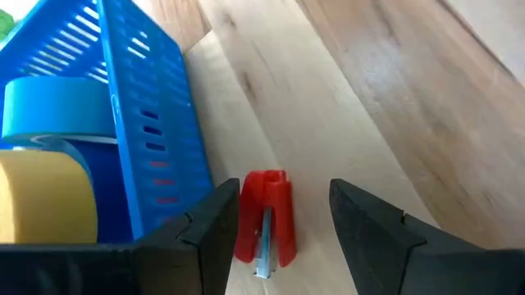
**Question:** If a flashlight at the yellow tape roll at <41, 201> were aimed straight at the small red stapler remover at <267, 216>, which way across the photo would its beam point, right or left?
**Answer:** right

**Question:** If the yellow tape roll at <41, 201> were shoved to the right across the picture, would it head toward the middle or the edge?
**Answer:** the middle

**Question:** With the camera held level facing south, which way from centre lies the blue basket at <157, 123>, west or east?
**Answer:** east

